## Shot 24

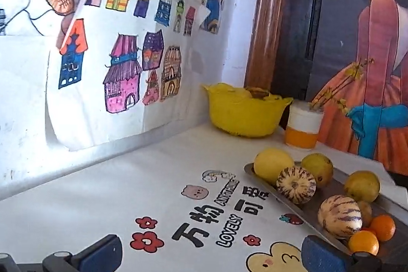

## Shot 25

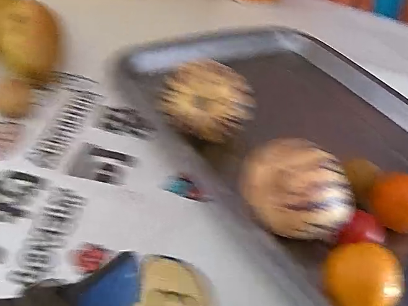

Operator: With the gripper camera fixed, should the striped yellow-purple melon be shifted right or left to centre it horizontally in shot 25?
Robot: Left
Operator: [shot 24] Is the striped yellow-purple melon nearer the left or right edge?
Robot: Right
